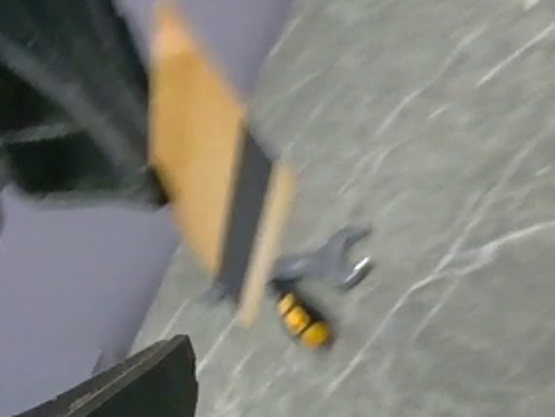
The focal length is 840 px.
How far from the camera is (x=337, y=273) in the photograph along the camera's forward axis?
632mm

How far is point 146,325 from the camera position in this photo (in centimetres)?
86.5

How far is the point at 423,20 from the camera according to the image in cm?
66.2

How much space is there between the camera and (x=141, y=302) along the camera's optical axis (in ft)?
2.989

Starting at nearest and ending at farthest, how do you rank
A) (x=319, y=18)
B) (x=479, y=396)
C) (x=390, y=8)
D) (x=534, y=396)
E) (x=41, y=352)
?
(x=534, y=396), (x=479, y=396), (x=390, y=8), (x=319, y=18), (x=41, y=352)

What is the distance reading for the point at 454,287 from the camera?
53.4 cm

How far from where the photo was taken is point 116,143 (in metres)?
0.253

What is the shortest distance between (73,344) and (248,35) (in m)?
0.361

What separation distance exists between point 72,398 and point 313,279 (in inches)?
21.36

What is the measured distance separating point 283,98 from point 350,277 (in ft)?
0.787

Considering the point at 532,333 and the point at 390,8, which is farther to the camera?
the point at 390,8

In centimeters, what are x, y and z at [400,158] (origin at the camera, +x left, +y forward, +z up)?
(-9.4, 62.6, 3.8)

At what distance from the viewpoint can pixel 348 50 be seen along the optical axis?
734mm

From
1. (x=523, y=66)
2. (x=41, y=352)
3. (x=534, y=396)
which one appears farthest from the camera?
(x=41, y=352)

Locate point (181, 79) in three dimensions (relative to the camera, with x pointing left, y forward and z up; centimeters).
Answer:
(2.1, 20.3, 3.0)

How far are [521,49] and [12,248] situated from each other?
518mm

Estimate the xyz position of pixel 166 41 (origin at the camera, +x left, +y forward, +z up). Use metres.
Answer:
(0.024, 0.203, 0.038)

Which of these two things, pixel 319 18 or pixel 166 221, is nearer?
pixel 319 18

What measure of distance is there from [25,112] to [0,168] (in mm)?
27

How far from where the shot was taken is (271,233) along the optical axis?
0.196 m

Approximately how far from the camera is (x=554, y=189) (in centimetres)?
49.3

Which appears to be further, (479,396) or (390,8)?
(390,8)

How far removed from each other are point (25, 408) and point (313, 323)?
40.6 cm
